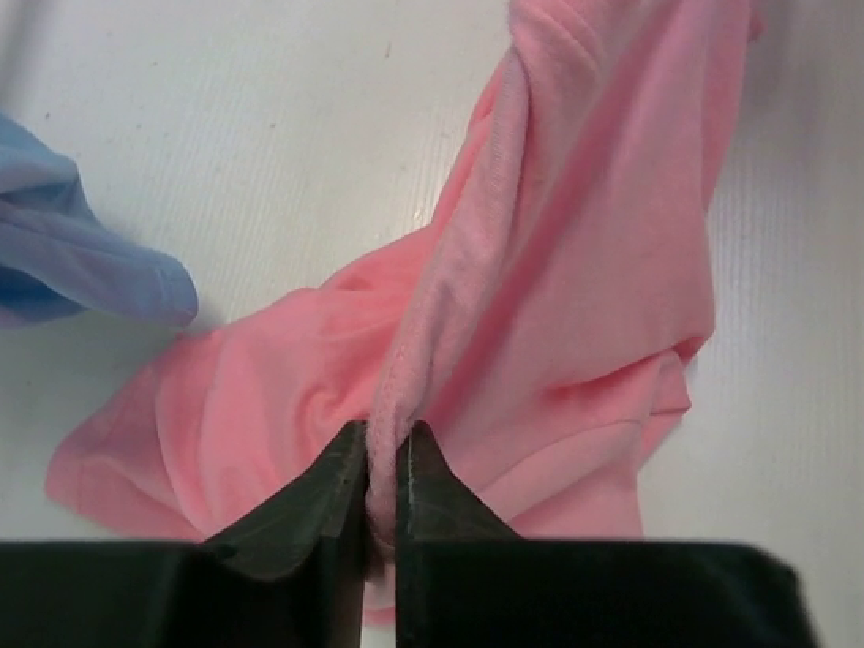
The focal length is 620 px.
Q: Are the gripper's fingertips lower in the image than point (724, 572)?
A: no
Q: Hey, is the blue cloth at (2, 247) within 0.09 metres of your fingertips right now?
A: no
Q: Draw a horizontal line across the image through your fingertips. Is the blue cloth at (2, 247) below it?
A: no
